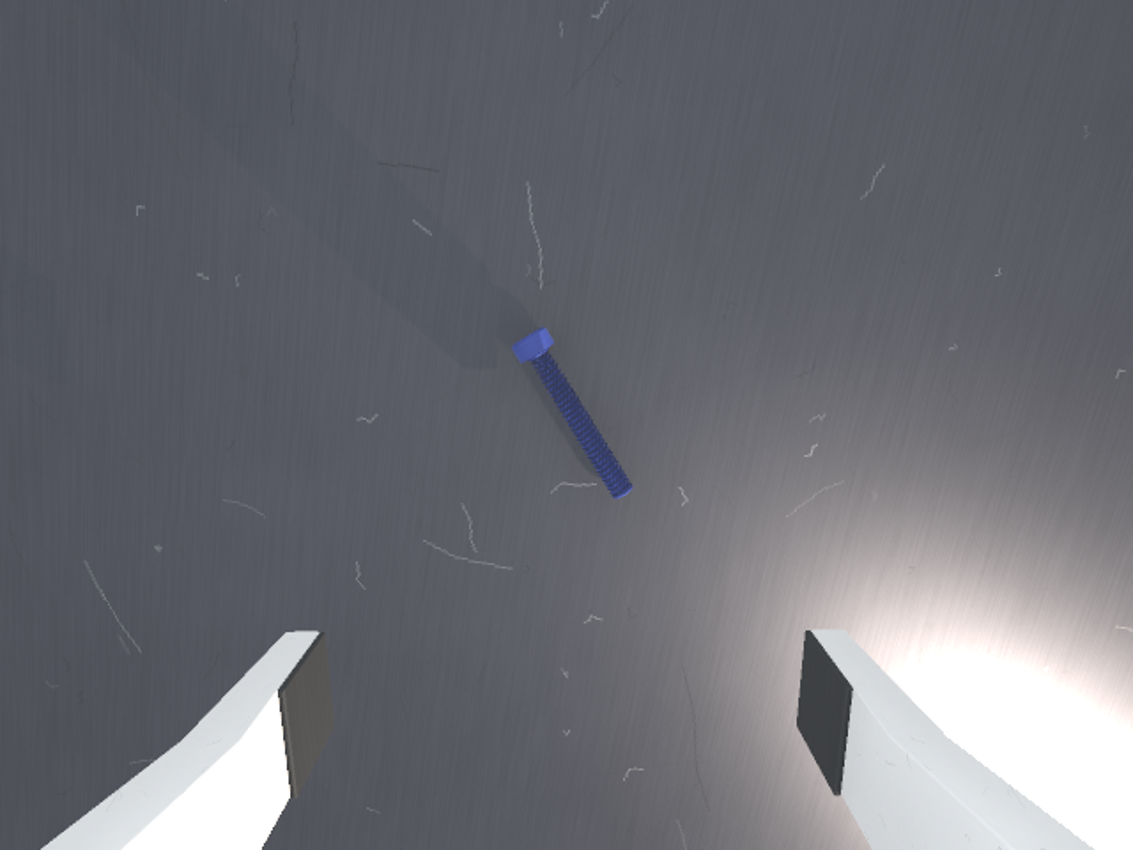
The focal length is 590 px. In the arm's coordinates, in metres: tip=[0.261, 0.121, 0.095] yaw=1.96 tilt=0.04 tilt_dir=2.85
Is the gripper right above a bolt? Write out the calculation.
Bolt: at (572, 409)
Where the gripper would land: (561, 567)
Gap right in the picture ≈ 0.002 m
Gap up in the picture ≈ 0.042 m
Picture right, in the arm's axes = (cos(yaw), sin(yaw)) = (cos(1.96), sin(1.96)) = (-0.379, 0.925)
Picture up, in the arm's axes = (-sin(yaw), cos(yaw)) = (-0.925, -0.379)
Move = gap right × picture right + gap up × picture up = 0.002 × (-0.379, 0.925) + 0.042 × (-0.925, -0.379) = (-0.040, -0.014) m
Goal = tip + move = (0.261, 0.121) + (-0.040, -0.014) = (0.221, 0.107) m
Distance to move = √((-0.040)² + (-0.014)²) = 0.042 m
Lined up (within 0.02 m)? 0.042 ≥ 0.02, so no
